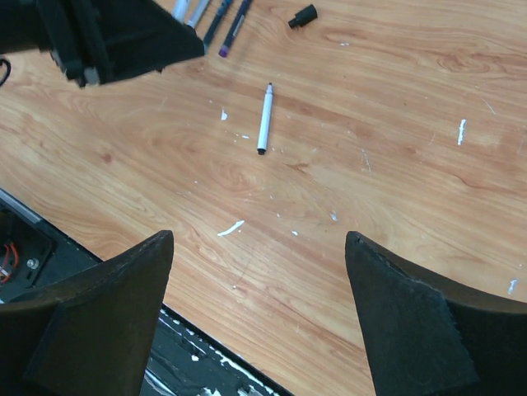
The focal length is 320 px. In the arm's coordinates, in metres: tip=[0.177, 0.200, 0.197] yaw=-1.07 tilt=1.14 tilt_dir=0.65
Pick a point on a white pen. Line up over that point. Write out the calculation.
White pen: pixel (268, 102)
Going straight down, the gripper lands at: (308, 259)
Offset right in the picture ≈ -0.039 m
Offset up in the picture ≈ 0.175 m
Picture right, in the arm's axes = (cos(yaw), sin(yaw)) = (cos(-1.07), sin(-1.07)) = (0.480, -0.877)
Picture up, in the arm's axes = (-sin(yaw), cos(yaw)) = (0.877, 0.480)
Move = offset right × picture right + offset up × picture up = -0.039 × (0.480, -0.877) + 0.175 × (0.877, 0.480) = (0.135, 0.118) m
New position = tip + move = (0.177, 0.200) + (0.135, 0.118) = (0.312, 0.318) m
Length of the move = √(0.135² + 0.118²) = 0.179 m
Lined up before the move (within 0.02 m)? 0.179 ≥ 0.02, so no
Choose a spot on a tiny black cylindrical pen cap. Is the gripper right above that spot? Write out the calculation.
Tiny black cylindrical pen cap: pixel (308, 14)
Going straight down, the gripper lands at: (308, 259)
Offset right in the picture ≈ 0.011 m
Offset up in the picture ≈ 0.277 m
Picture right, in the arm's axes = (cos(yaw), sin(yaw)) = (cos(-1.07), sin(-1.07)) = (0.480, -0.877)
Picture up, in the arm's axes = (-sin(yaw), cos(yaw)) = (0.877, 0.480)
Move = offset right × picture right + offset up × picture up = 0.011 × (0.480, -0.877) + 0.277 × (0.877, 0.480) = (0.248, 0.123) m
New position = tip + move = (0.177, 0.200) + (0.248, 0.123) = (0.425, 0.323) m
Length of the move = √(0.248² + 0.123²) = 0.277 m
Lined up (within 0.02 m)? 0.277 ≥ 0.02, so no
